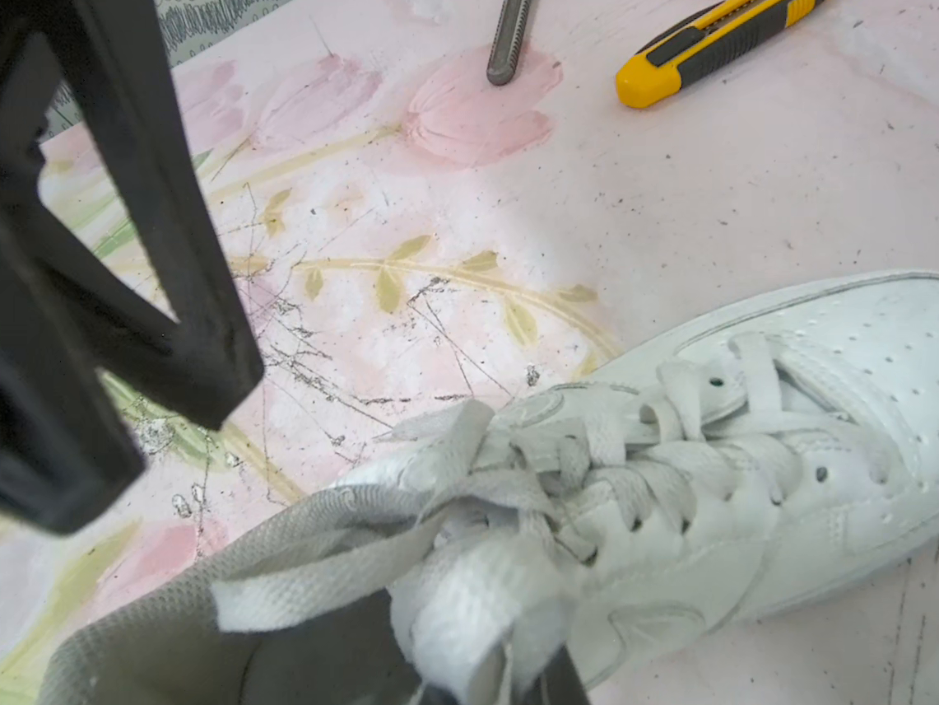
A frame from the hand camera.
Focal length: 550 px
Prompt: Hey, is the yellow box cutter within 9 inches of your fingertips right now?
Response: No.

